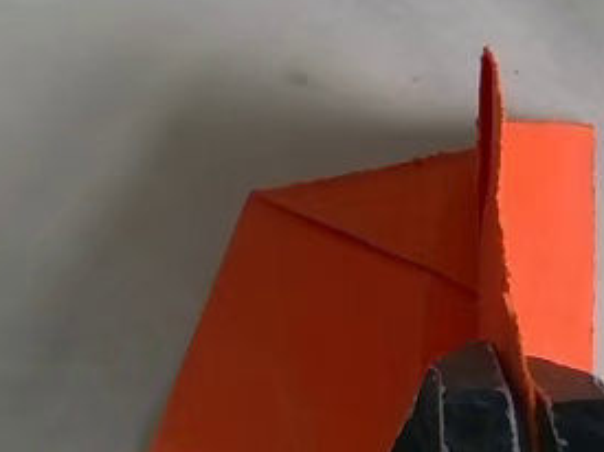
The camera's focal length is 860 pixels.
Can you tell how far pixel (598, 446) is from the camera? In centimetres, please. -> 6.8 centimeters.
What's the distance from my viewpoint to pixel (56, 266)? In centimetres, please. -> 13.5 centimeters.
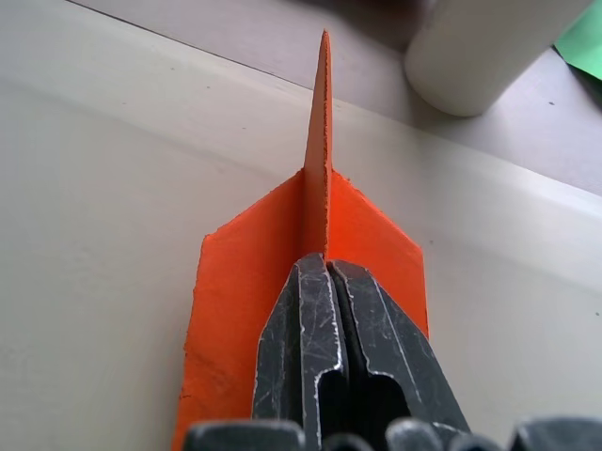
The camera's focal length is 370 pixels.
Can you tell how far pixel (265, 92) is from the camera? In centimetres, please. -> 19.3 centimeters.
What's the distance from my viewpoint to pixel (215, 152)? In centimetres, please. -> 17.4 centimeters.
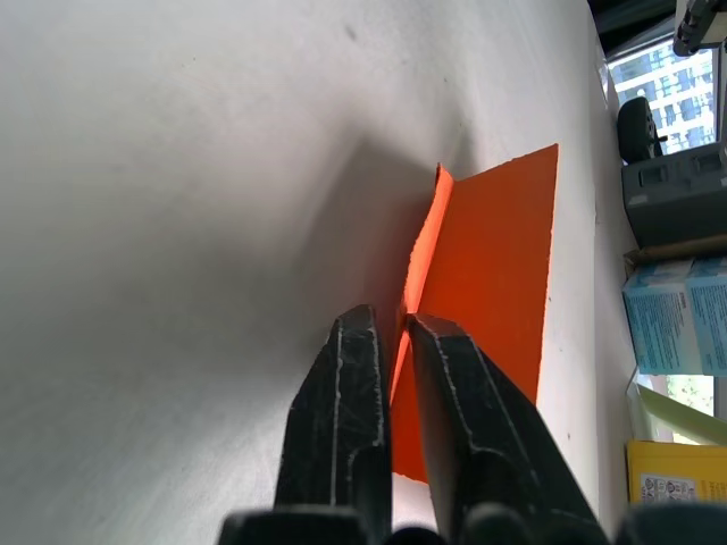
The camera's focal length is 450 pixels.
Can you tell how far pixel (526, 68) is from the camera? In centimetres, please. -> 29.1 centimeters.
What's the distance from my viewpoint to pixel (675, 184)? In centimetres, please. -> 48.4 centimeters.
